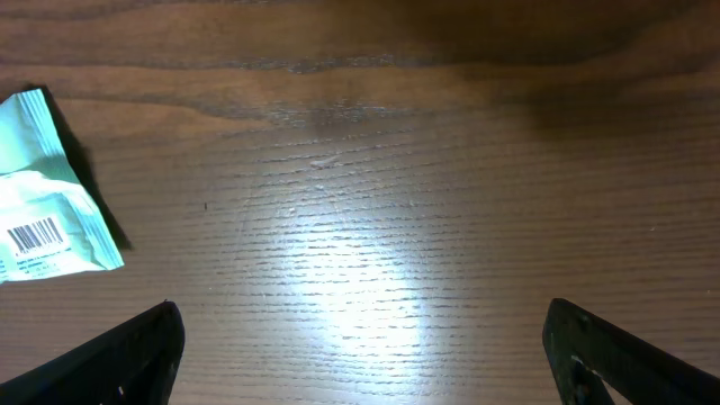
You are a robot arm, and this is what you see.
The teal packet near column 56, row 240 lies ahead of the gripper tips, along the gripper axis, by 72 mm.
The teal packet lies to the gripper's left.
